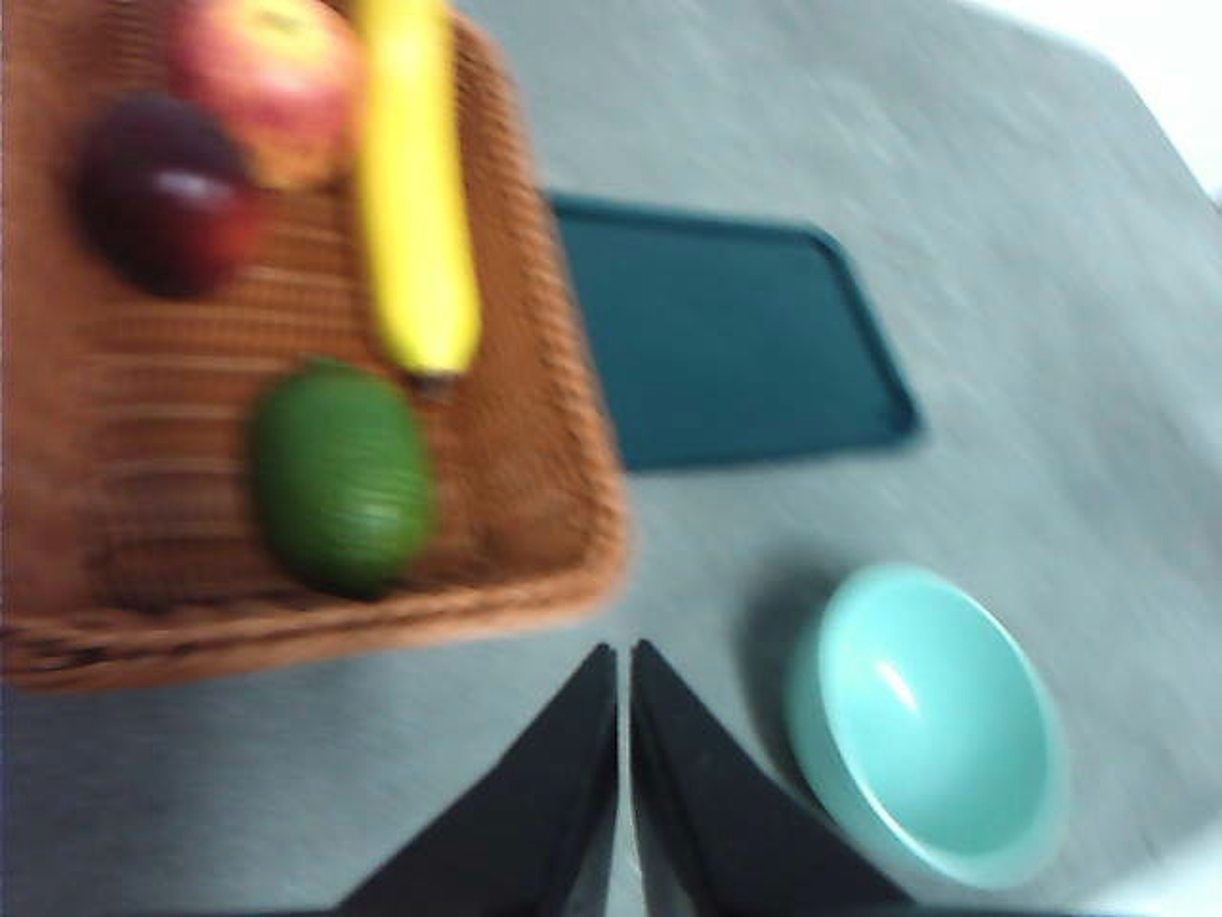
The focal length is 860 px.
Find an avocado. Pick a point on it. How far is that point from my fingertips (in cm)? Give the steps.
Where the fingertips would meet: at (632, 668), depth ≈ 12.3 cm
Avocado: at (344, 476), depth ≈ 27.1 cm
Forward = object depth − fingertip depth = 27.1 − 12.3 = 14.8 cm
Right of the fingertips ≈ -8.8 cm
Down from the fingertips ≈ -2.4 cm
Straight-line distance = √(forward² + right² + down²) = √(14.8² + (-8.8)² + (-2.4)²) = 17.4 cm
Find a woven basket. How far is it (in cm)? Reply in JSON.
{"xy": [552, 572], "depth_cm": 29.6}
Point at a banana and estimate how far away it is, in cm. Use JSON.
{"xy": [419, 190], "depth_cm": 35.3}
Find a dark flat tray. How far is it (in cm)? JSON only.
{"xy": [715, 337], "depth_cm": 47.5}
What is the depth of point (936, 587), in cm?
38.1
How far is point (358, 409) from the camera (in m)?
0.282
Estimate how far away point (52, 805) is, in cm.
24.6
